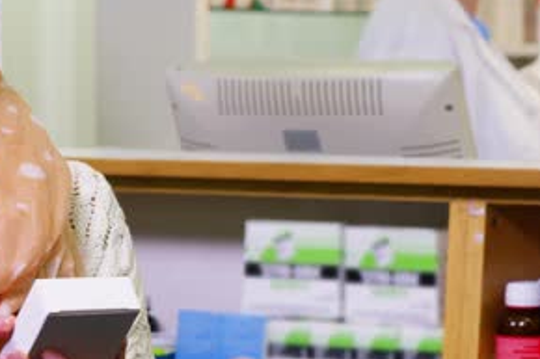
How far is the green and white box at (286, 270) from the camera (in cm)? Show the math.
Edges: (243, 270), (342, 270)
Physical span ≈ 15.1 cm
Span in the image = 342 − 243 = 99 px
Focal length ≈ 1660 px
Distance from the camera = focal length × physical span / span in the image = 1660 × 15.1 / 99 = 253.2 cm
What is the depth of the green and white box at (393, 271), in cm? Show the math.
Edges: (393, 226), (393, 326)
Physical span ≈ 14.8 cm
Span in the image = 326 − 226 = 100 px
Distance from the camera = focal length × physical span / span in the image = 1660 × 14.8 / 100 = 245.7 cm
